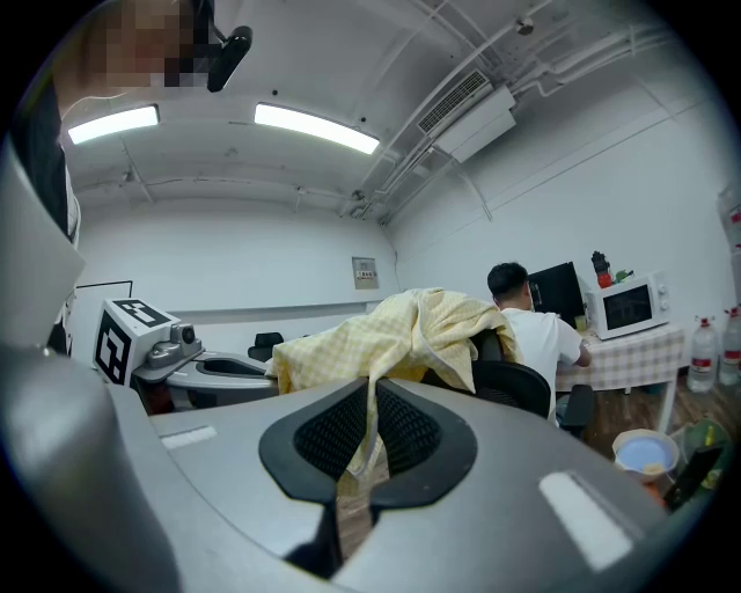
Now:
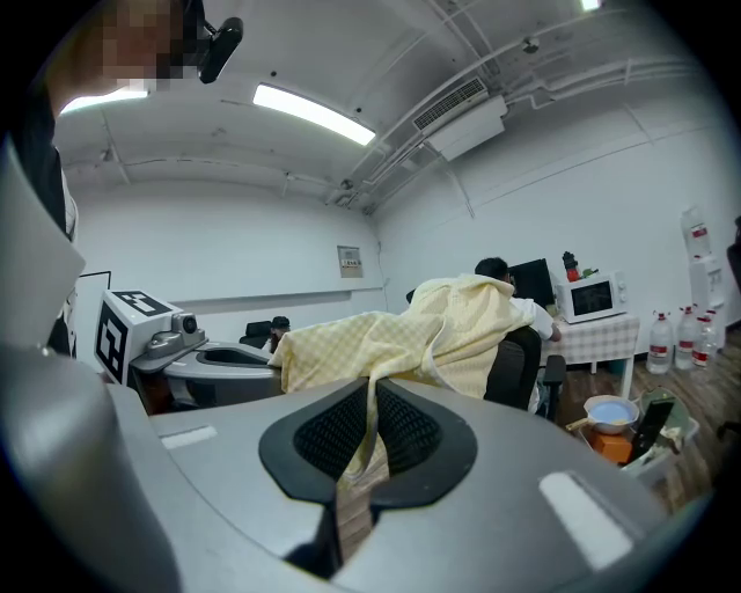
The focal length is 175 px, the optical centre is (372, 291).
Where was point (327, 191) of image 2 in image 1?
[340, 203]
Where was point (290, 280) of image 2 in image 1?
[303, 292]
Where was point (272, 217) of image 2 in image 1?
[286, 230]
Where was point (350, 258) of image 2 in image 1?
[365, 270]
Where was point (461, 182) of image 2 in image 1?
[476, 184]
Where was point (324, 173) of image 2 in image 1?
[336, 185]
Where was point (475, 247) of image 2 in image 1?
[494, 252]
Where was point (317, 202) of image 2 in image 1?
[332, 214]
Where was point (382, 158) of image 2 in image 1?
[392, 165]
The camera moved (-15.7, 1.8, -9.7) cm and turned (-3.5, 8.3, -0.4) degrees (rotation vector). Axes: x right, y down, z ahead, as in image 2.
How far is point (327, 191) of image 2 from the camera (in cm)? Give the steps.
In image 1: (340, 203)
Lens distortion: too large to triangulate
Depth ≈ 268.8 cm
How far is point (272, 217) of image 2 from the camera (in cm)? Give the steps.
In image 1: (286, 230)
Lens distortion: too large to triangulate
Depth ≈ 220.3 cm
